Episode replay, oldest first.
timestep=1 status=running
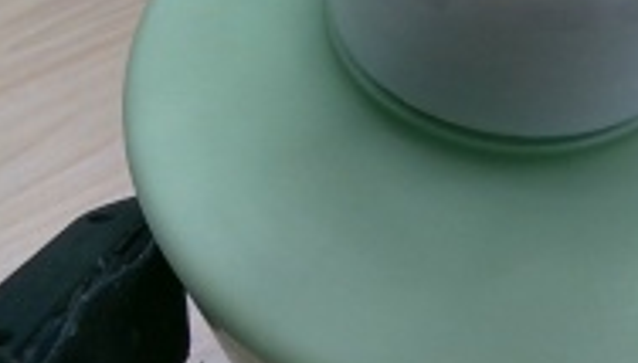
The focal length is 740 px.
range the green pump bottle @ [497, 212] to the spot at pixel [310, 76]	2 centimeters.
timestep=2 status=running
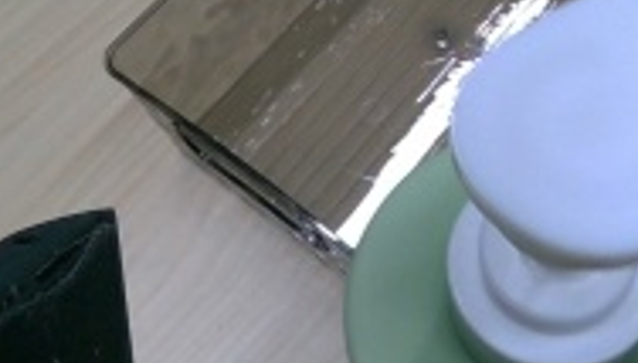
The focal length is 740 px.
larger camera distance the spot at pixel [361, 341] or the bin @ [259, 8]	The bin @ [259, 8].
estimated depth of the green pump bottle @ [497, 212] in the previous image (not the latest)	6 centimeters.
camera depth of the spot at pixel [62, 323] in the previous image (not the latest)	7 centimeters.
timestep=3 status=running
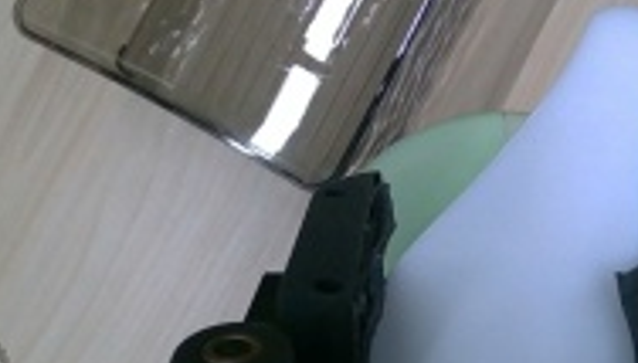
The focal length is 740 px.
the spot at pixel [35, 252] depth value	40 centimeters.
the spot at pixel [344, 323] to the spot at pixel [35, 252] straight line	35 centimeters.
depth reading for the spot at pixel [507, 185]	9 centimeters.
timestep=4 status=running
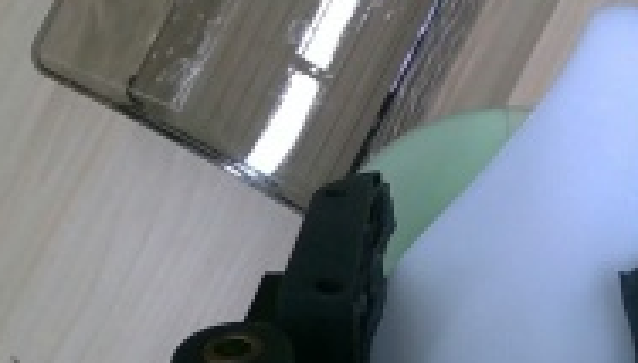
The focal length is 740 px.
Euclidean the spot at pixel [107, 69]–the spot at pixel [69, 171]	6 centimeters.
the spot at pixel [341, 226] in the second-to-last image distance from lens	9 centimeters.
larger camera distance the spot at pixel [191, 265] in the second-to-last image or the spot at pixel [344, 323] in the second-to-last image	The spot at pixel [191, 265] in the second-to-last image.
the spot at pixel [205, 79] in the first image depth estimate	7 centimeters.
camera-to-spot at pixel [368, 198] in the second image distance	36 centimeters.
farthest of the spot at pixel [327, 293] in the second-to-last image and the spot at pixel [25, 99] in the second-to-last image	The spot at pixel [25, 99] in the second-to-last image.
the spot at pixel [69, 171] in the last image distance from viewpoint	42 centimeters.
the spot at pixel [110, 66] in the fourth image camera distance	39 centimeters.
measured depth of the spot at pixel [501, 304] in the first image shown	6 centimeters.
